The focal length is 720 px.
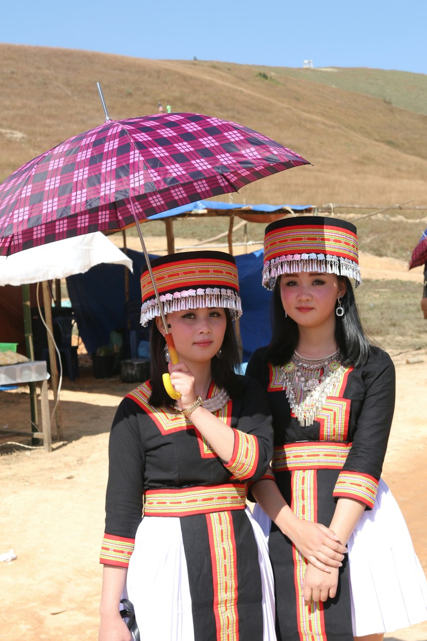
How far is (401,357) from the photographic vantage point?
39.0 feet

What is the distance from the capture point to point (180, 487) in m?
1.95

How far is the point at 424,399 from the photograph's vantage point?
28.9 feet

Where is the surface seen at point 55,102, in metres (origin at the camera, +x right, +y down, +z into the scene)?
(-12.50, -17.28, 56.69)

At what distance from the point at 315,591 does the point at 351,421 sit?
470mm

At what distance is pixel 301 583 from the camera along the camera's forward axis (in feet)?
6.50

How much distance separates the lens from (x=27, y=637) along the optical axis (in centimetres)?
375

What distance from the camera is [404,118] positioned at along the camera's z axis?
7411 centimetres

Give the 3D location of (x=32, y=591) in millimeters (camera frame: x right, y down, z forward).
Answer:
(-1080, 1613, 4285)

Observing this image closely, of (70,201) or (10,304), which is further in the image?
(10,304)

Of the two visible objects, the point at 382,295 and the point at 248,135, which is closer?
the point at 248,135

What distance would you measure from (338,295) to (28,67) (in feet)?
225

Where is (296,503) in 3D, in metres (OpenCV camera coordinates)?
(0.24, 0.52, 2.04)

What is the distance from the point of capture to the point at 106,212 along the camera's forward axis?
220 centimetres

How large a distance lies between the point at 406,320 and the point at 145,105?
44073 millimetres

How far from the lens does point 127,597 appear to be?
195cm

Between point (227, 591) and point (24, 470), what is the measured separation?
205 inches

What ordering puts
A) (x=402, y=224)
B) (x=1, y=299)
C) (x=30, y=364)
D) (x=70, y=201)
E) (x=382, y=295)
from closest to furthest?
(x=70, y=201)
(x=30, y=364)
(x=1, y=299)
(x=382, y=295)
(x=402, y=224)

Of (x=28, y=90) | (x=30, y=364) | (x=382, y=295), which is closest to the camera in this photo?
(x=30, y=364)

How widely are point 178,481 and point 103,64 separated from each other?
71502 mm

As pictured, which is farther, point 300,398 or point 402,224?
point 402,224

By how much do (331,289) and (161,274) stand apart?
1.62 feet

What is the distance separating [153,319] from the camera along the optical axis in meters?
2.09
